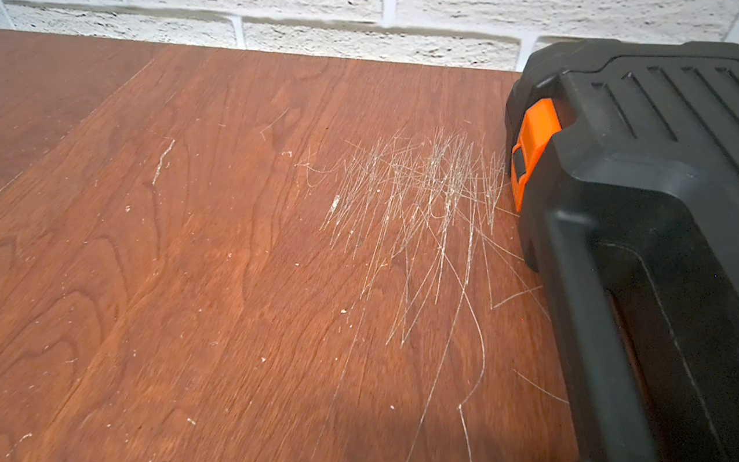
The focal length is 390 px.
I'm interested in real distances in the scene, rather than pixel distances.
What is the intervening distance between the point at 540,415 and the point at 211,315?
168mm

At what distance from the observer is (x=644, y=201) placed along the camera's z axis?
14.8 cm

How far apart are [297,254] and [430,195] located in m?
0.093

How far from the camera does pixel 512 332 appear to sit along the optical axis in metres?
0.190

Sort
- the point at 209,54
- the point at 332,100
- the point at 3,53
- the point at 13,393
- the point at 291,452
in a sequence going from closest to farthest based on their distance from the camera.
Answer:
1. the point at 291,452
2. the point at 13,393
3. the point at 332,100
4. the point at 209,54
5. the point at 3,53

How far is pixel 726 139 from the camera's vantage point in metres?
0.160

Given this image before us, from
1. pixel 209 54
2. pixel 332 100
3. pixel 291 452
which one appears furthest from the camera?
pixel 209 54

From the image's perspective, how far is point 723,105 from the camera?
179 mm

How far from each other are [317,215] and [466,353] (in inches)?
4.84

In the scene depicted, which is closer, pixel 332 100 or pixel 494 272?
pixel 494 272

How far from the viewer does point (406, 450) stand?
0.158 meters

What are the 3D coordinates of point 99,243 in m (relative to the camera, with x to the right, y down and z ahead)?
(-0.168, 0.008, 0.246)

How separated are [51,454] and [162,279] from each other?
0.295 ft

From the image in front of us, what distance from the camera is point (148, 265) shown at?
0.233 meters

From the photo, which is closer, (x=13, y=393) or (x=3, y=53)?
(x=13, y=393)

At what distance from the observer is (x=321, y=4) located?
16.57 inches

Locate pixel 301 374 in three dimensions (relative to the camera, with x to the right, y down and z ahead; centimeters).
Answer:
(-3.3, 6.4, 18.3)

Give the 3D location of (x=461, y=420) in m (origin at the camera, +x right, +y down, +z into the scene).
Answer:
(0.040, 0.077, 0.164)

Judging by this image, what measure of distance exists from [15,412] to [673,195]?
0.291 metres

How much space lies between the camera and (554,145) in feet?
0.540

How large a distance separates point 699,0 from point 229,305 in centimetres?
43.7

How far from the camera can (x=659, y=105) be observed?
177mm
